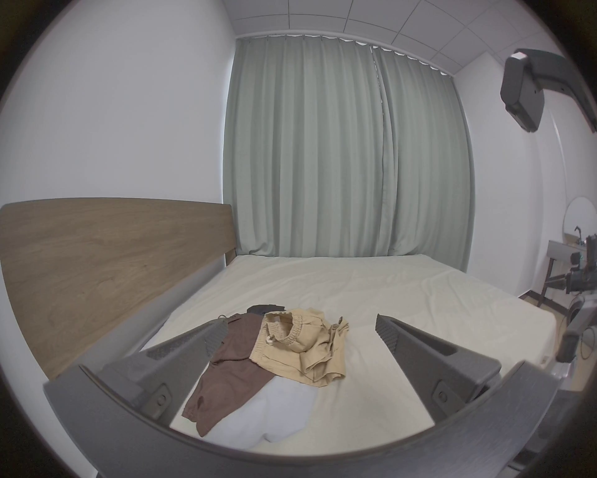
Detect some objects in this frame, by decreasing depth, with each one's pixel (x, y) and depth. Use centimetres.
- green curtain: [332, 147], 131.2 cm
- black garment: [260, 309], 58.6 cm
- tan shorts: [299, 345], 38.3 cm

